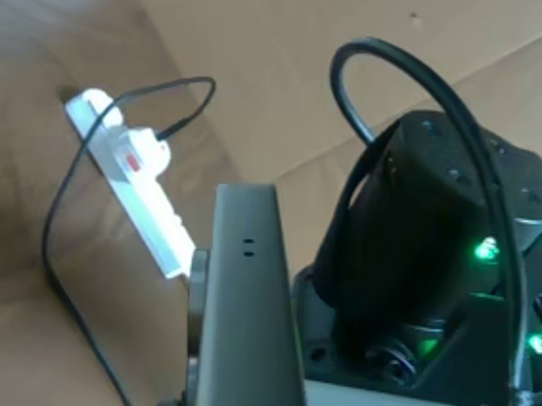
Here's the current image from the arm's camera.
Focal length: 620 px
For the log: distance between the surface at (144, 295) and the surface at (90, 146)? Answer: I'd say 0.162 meters.
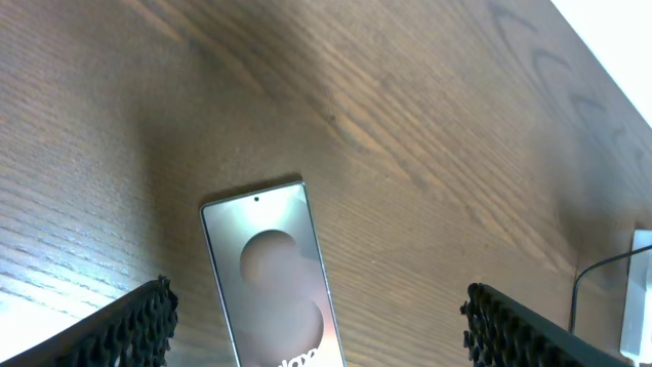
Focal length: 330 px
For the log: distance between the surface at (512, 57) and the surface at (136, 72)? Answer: I'd say 0.416 meters.
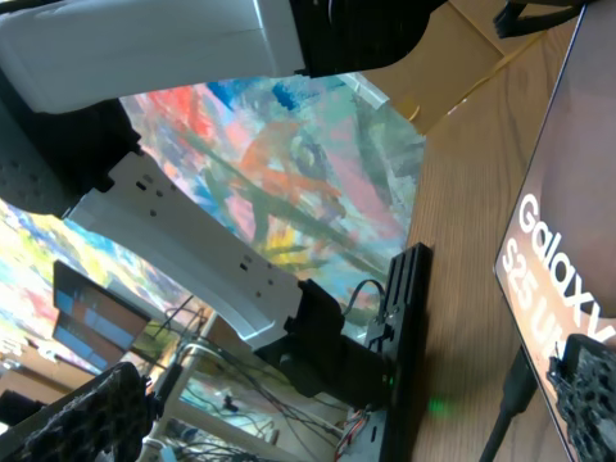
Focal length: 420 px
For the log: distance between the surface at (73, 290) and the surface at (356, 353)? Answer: I'd say 1.408 meters.
